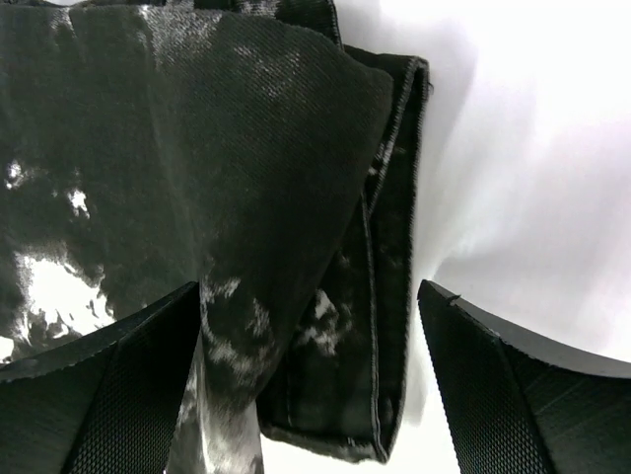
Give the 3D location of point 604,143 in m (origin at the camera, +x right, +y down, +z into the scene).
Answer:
(0.093, -0.030, 0.122)

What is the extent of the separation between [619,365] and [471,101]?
0.097 m

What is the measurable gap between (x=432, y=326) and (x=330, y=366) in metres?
0.050

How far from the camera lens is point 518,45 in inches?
4.98

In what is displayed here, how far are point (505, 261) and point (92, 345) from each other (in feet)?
0.438

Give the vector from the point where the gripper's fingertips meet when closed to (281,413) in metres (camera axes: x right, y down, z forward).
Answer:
(-0.013, 0.059, 0.027)

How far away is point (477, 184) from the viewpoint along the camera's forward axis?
140 millimetres

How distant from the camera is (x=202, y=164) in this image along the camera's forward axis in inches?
4.80

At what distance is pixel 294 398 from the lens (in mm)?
172

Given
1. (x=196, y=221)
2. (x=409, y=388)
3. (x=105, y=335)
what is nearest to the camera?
(x=105, y=335)

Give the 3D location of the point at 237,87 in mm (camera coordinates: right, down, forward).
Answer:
(-23, -44, 114)

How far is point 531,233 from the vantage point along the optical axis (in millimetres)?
136

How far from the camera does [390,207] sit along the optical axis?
0.144 metres

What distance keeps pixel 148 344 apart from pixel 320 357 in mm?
81

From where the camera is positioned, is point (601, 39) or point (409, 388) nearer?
point (601, 39)

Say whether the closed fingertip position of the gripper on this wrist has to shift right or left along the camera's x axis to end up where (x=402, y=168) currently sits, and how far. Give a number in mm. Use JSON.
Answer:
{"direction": "right", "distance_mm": 35}

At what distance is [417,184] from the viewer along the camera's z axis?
14.9 cm

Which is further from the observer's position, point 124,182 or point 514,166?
point 124,182

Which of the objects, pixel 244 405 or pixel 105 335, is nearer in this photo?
pixel 105 335

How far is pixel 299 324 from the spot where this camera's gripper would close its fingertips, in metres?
0.021

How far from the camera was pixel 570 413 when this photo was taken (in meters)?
0.062

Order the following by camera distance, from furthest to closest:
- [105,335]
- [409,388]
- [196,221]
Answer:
[409,388], [196,221], [105,335]

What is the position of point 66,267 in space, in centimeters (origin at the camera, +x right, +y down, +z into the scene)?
(-13.0, 1.5, 20.1)

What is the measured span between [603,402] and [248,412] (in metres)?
0.125

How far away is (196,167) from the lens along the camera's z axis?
0.124m

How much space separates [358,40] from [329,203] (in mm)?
69

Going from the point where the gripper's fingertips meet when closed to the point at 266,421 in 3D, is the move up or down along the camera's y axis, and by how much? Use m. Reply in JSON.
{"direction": "down", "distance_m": 0.064}
